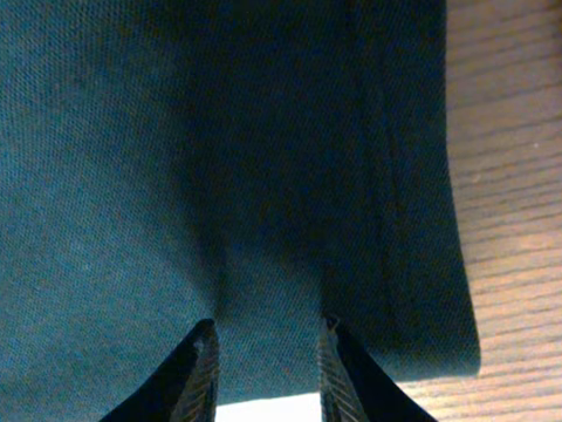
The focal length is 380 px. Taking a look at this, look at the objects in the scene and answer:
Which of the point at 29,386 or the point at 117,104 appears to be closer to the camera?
the point at 117,104

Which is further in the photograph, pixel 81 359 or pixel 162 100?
pixel 81 359

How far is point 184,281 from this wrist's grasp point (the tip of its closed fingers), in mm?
30

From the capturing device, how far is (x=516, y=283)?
0.112 m

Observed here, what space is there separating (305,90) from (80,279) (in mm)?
82

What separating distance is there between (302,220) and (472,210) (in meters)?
0.046

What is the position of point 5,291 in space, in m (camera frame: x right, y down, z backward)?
(-0.083, 0.024, -0.111)

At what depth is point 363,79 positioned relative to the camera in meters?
0.091

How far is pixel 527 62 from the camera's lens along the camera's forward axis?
0.298ft

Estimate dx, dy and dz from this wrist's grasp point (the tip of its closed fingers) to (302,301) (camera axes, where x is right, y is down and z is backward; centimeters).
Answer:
(1.0, -0.9, -1.3)

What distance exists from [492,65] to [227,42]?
2.47 inches

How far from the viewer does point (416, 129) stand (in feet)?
0.312

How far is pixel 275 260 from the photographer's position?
0.105 metres

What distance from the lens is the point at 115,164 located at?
0.316 ft

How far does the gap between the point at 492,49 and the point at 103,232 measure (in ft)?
0.353

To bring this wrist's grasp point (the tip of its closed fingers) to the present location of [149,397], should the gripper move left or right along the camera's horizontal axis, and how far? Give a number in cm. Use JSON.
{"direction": "left", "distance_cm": 1.7}

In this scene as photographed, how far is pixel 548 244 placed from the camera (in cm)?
10.8

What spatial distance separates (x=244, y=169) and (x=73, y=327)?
7.3 centimetres

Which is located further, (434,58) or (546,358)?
(546,358)

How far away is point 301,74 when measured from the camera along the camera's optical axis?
3.57 inches

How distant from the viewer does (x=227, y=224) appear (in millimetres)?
102

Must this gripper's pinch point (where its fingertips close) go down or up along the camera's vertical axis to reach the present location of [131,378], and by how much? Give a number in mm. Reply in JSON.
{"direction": "down", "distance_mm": 20}

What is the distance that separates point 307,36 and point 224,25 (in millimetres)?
19

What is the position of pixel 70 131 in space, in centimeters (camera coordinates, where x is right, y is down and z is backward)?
(-5.3, -2.0, -9.4)

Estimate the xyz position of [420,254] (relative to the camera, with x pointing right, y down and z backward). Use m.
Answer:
(0.038, 0.012, -0.105)
